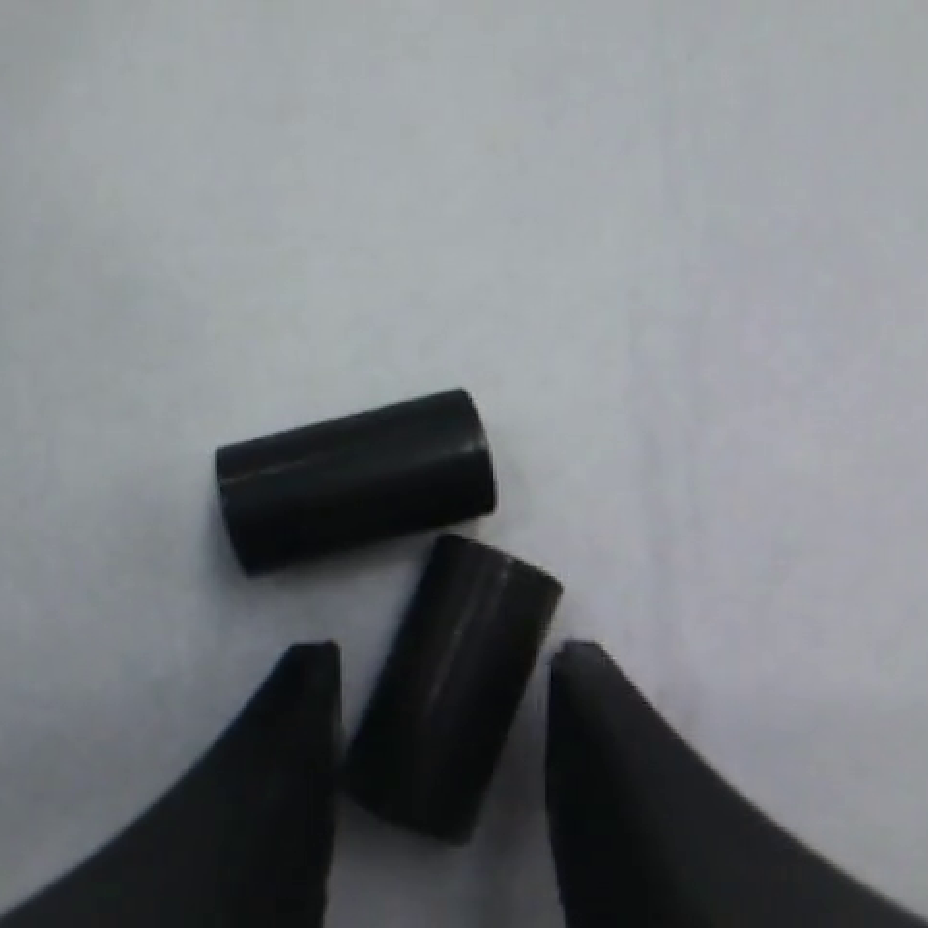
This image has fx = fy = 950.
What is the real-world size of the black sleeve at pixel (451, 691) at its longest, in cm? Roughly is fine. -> 4
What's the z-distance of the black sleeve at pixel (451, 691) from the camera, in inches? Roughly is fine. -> 5
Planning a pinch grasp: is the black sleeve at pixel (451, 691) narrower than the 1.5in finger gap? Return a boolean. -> true
